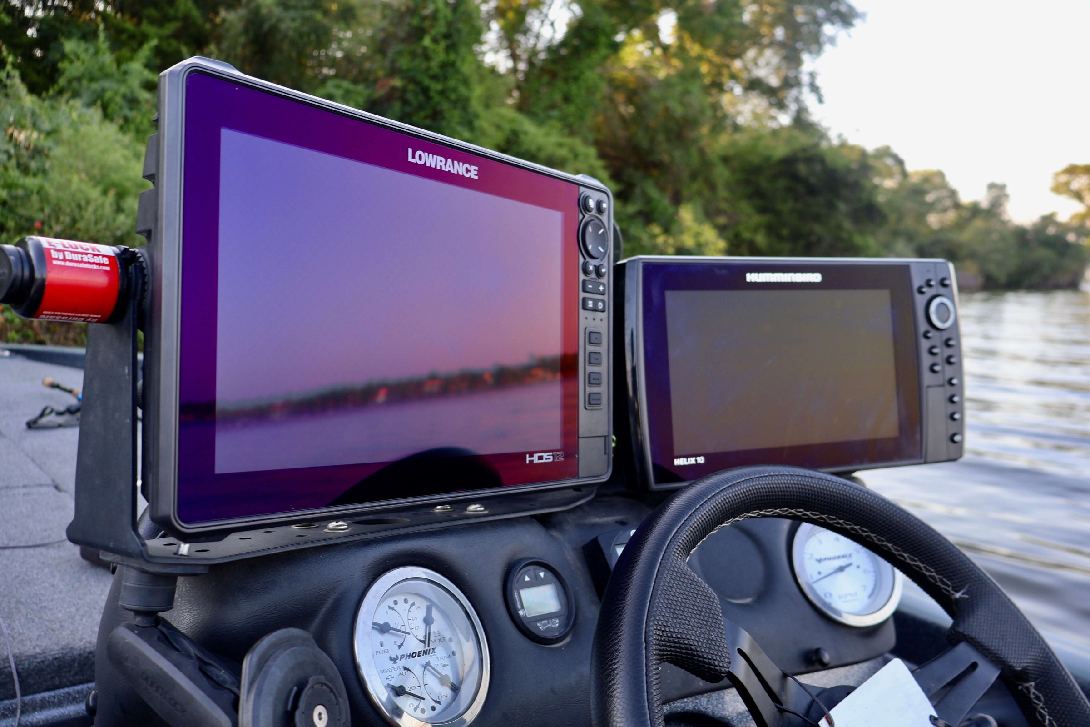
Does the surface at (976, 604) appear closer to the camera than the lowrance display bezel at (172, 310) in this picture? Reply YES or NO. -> NO
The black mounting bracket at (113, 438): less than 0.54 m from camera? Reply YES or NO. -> NO
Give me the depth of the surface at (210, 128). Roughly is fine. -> approx. 77 cm
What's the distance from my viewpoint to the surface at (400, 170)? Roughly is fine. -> approx. 89 cm
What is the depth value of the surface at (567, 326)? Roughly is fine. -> approx. 103 cm
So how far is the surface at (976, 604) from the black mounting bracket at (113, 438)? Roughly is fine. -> approx. 67 cm
